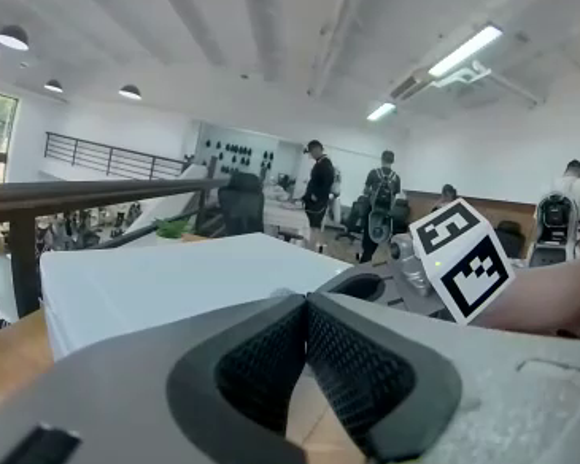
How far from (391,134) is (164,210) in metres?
5.09

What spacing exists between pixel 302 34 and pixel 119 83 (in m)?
4.80

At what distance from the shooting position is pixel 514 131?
254.9 centimetres

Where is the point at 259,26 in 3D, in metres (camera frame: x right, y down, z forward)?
(-0.565, -3.313, 3.011)

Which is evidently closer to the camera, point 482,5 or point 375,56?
point 482,5

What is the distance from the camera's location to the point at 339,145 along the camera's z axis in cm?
506.5

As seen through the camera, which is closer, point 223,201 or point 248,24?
point 223,201

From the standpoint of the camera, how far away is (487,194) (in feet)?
10.27

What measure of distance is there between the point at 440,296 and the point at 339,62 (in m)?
4.79

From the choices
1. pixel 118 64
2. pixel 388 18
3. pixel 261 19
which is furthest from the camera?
pixel 118 64

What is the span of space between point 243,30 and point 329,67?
1721mm

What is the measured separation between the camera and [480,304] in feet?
0.55

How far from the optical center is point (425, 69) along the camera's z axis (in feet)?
7.89

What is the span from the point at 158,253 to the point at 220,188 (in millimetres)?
1601

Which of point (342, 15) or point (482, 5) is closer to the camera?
point (482, 5)

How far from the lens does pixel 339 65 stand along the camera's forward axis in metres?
3.77

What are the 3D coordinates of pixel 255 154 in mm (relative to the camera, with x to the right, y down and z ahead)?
(-809, -1710, 5204)

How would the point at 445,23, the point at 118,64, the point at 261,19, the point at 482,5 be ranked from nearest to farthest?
the point at 482,5, the point at 445,23, the point at 261,19, the point at 118,64

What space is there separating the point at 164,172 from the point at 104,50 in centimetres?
345.2

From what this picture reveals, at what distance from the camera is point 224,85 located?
15.503ft

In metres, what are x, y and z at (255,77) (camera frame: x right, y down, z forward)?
(-0.858, -3.466, 4.695)

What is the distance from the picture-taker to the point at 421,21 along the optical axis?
2.05 metres

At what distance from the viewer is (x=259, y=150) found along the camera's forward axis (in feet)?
16.96
